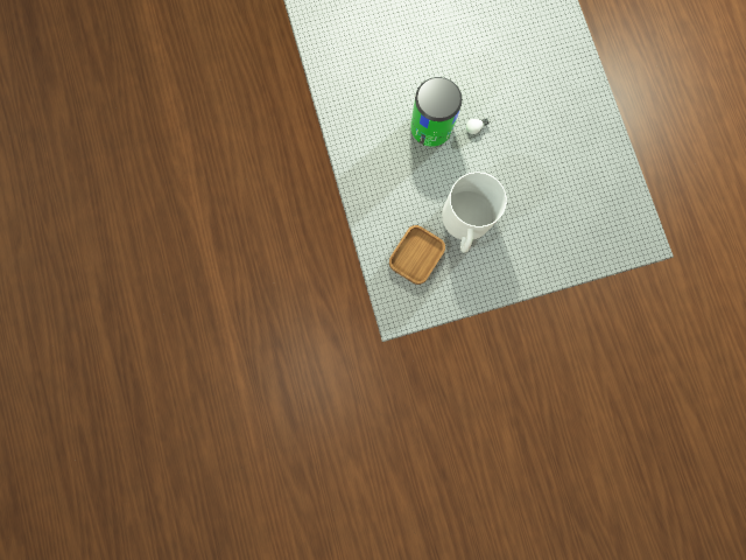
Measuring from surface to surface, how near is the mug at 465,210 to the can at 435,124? 9cm
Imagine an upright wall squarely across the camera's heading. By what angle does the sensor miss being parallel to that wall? 82°
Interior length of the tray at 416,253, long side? 8cm
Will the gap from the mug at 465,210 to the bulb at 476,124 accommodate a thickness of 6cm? yes
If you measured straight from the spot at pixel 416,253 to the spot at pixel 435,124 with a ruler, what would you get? 21cm
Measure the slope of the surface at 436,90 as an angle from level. 0°
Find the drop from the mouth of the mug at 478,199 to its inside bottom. 9cm
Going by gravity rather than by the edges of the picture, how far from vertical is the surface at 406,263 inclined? 90°
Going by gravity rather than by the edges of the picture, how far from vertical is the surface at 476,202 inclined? 89°
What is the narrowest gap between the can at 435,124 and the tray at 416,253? 15cm
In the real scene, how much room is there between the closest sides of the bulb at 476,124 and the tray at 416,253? 19cm
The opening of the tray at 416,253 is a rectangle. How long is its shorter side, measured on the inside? 6cm
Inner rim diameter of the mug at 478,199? 8cm
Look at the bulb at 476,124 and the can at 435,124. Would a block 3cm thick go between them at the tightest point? no
